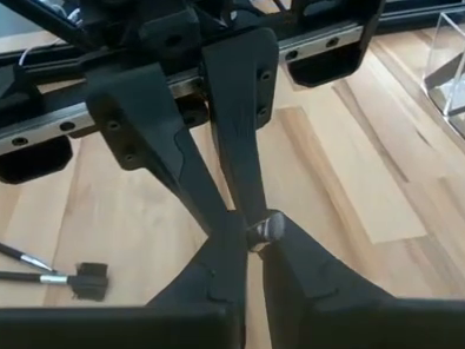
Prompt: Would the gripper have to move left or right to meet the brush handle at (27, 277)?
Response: Easy: left.

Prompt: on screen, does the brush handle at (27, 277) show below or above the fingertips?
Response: The brush handle at (27, 277) appears below the fingertips in the camera image.

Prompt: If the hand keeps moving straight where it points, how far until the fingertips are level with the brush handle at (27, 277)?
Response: The brush handle at (27, 277): 12.9 cm.

